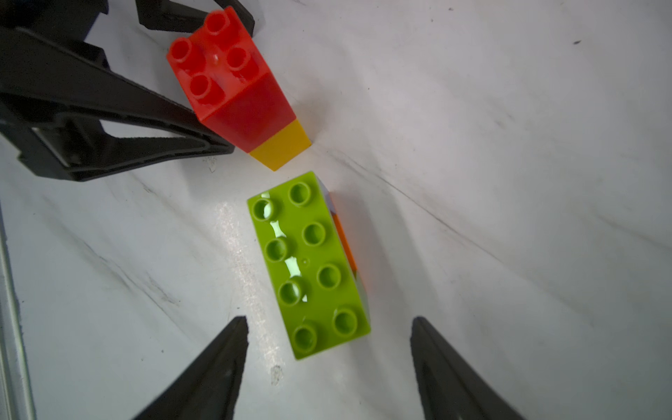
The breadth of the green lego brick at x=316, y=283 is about 3.2 cm.
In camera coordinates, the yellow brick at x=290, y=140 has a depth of 13.9 cm.
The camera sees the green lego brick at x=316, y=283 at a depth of 9.2 cm.
